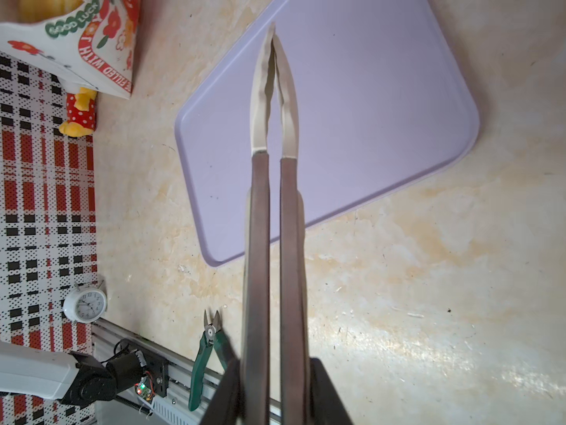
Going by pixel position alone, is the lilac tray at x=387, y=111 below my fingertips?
No.
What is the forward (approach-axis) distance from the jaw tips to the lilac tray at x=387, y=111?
I'd say 21.6 centimeters.
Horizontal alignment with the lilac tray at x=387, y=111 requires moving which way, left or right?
I'm going with right.
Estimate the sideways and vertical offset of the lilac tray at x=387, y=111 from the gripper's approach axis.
The gripper should go 11.9 centimeters to the right and 6.9 centimeters up.
